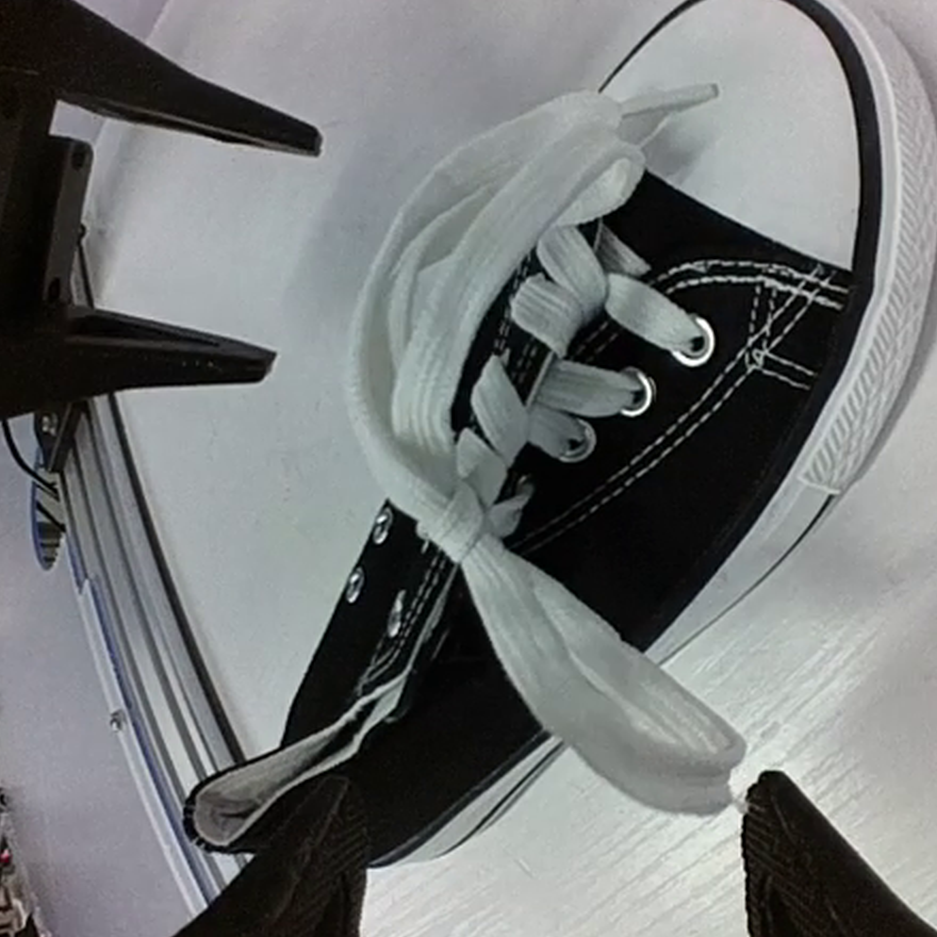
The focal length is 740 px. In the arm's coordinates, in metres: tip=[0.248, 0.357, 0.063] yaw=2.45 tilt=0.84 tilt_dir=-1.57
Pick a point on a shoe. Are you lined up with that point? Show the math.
Shoe: pixel (639, 320)
Spot straight below the gripper: (619, 780)
Offset right in the picture ≈ -0.003 m
Offset up in the picture ≈ 0.076 m
Picture right, in the arm's axes = (cos(yaw), sin(yaw)) = (cos(2.45), sin(2.45)) = (-0.770, 0.638)
Picture up, in the arm's axes = (-sin(yaw), cos(yaw)) = (-0.638, -0.770)
Move = offset right × picture right + offset up × picture up = -0.003 × (-0.770, 0.638) + 0.076 × (-0.638, -0.770) = (-0.046, -0.060) m
New position = tip + move = (0.248, 0.357) + (-0.046, -0.060) = (0.202, 0.297) m
Length of the move = √((-0.046)² + (-0.060)²) = 0.076 m
Lined up (within 0.02 m)? 0.076 ≥ 0.02, so no
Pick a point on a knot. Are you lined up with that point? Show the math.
Knot: pixel (458, 527)
Spot straight below the gripper: (619, 780)
Offset right in the picture ≈ -0.026 m
Offset up in the picture ≈ 0.039 m
Picture right, in the arm's axes = (cos(yaw), sin(yaw)) = (cos(2.45), sin(2.45)) = (-0.770, 0.638)
Picture up, in the arm's axes = (-sin(yaw), cos(yaw)) = (-0.638, -0.770)
Move = offset right × picture right + offset up × picture up = -0.026 × (-0.770, 0.638) + 0.039 × (-0.638, -0.770) = (-0.005, -0.047) m
New position = tip + move = (0.248, 0.357) + (-0.005, -0.047) = (0.243, 0.310) m
Length of the move = √((-0.005)² + (-0.047)²) = 0.047 m
Lined up (within 0.02 m)? 0.047 ≥ 0.02, so no
